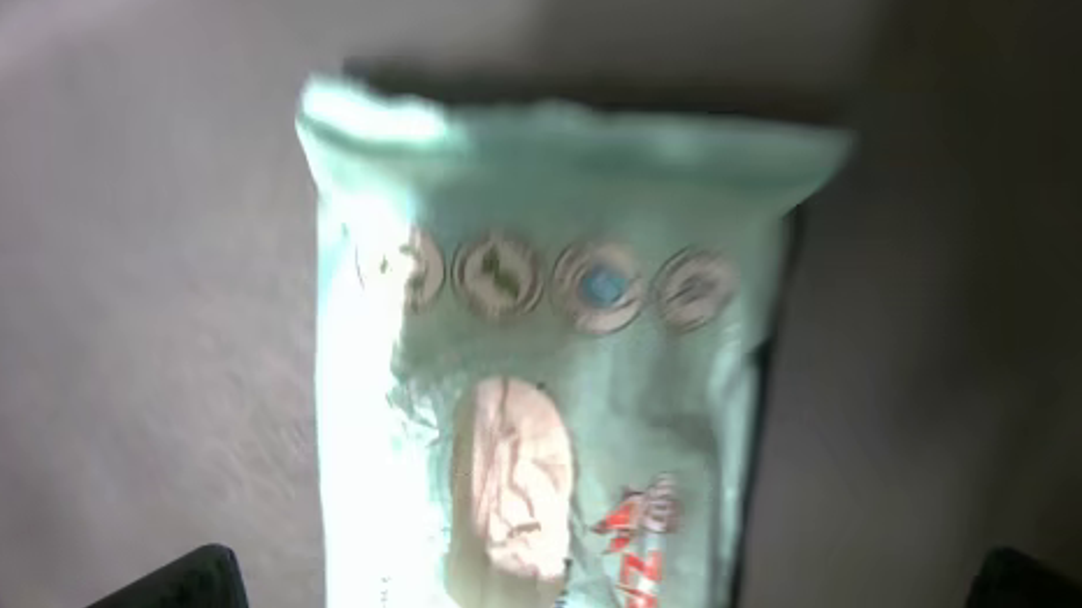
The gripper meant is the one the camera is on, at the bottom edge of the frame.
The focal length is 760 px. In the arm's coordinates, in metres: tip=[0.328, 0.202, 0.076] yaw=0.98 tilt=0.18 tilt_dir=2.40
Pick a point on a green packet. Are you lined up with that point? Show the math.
Green packet: at (553, 235)
Going straight down, the gripper lands at: (586, 425)
Offset right in the picture ≈ -0.005 m
Offset up in the picture ≈ 0.039 m
Picture right, in the arm's axes = (cos(yaw), sin(yaw)) = (cos(0.98), sin(0.98)) = (0.557, 0.830)
Picture up, in the arm's axes = (-sin(yaw), cos(yaw)) = (-0.830, 0.557)
Move = offset right × picture right + offset up × picture up = -0.005 × (0.557, 0.830) + 0.039 × (-0.830, 0.557) = (-0.035, 0.018) m
Target = tip + move = (0.328, 0.202) + (-0.035, 0.018) = (0.293, 0.220) m
Distance to move = √((-0.035)² + 0.018²) = 0.039 m
Lined up (within 0.02 m)? 0.039 ≥ 0.02, so no
